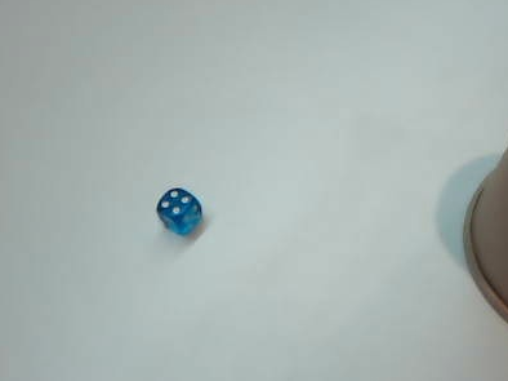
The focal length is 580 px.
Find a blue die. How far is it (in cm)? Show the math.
Position in the image: (178, 208)
Opposite edges: (163, 195), (195, 227)
Span in pixels = √((195 − 163)² + (227 − 195)²) = 45 px
Real span ≈ 1.6 cm
Distance from the camera = focal length × real span ÷ span in pixels = 580 × 1.6 ÷ 45 = 20.6 cm
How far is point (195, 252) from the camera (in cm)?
20.4
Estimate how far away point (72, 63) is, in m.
0.260
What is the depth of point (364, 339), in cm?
18.2
